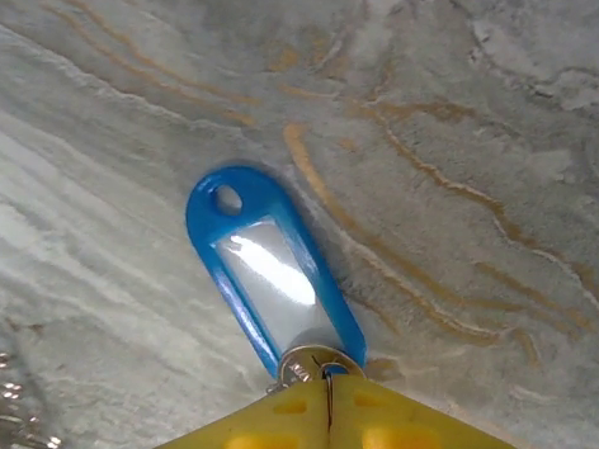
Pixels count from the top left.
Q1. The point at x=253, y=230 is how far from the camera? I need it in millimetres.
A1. 91

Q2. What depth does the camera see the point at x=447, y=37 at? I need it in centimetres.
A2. 7.0

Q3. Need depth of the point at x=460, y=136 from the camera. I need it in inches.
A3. 2.9

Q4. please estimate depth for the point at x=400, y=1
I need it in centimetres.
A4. 7.0

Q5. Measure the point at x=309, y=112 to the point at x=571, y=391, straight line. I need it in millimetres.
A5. 68

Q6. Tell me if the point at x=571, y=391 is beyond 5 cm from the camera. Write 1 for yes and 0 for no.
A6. 1

